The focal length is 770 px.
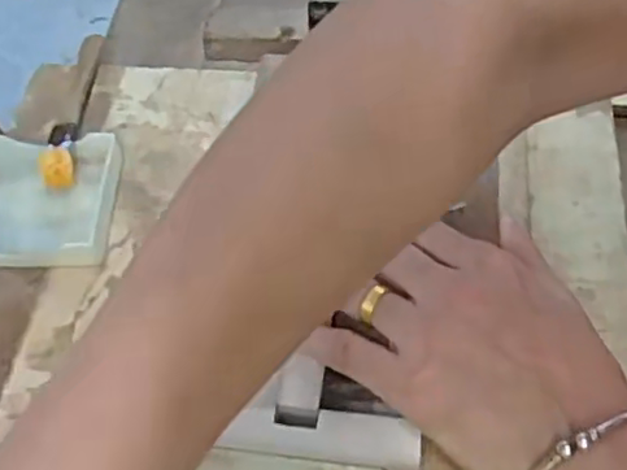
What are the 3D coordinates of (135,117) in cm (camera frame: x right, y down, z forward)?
(-9.9, -6.5, 42.5)

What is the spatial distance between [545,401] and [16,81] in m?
0.39

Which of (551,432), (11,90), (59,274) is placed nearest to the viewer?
(551,432)

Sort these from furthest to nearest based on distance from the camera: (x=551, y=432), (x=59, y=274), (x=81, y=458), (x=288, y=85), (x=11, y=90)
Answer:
(x=11, y=90), (x=59, y=274), (x=551, y=432), (x=288, y=85), (x=81, y=458)

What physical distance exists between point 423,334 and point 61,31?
0.37 meters

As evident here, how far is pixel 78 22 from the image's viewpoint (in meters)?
0.54

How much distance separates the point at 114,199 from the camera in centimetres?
38.6

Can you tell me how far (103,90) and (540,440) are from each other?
0.997ft

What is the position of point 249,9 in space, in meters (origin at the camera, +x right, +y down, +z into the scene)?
(-0.038, -0.135, 0.458)

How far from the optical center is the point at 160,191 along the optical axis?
0.39 metres

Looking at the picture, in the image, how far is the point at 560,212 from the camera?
376mm

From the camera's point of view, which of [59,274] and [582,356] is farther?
[59,274]

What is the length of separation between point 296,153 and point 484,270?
13.7 centimetres

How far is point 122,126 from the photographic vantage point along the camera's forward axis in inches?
16.63

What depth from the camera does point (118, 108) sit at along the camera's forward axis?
16.91 inches

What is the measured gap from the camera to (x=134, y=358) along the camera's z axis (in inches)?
7.08

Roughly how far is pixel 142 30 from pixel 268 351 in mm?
359

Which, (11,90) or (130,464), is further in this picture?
(11,90)

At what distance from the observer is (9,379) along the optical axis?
0.34 meters

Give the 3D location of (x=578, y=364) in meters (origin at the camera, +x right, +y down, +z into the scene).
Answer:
(0.095, 0.046, 0.278)

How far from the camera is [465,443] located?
276 millimetres

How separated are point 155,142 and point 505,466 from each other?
9.70 inches

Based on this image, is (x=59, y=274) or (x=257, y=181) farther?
(x=59, y=274)
